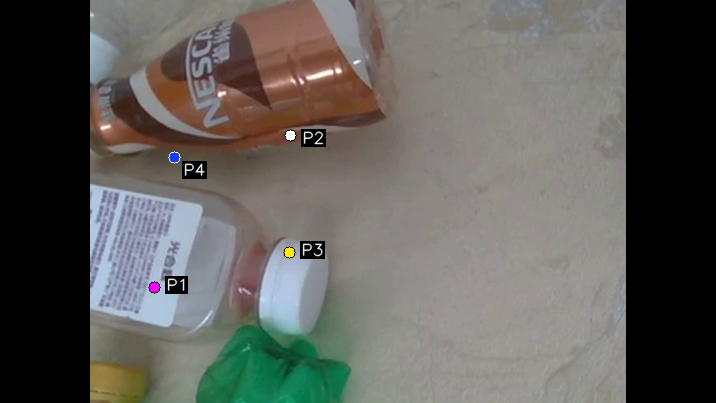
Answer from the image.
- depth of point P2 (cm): 23.2
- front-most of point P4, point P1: point P1
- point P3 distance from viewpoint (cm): 21.3
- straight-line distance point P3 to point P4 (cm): 10.2
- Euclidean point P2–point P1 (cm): 8.5
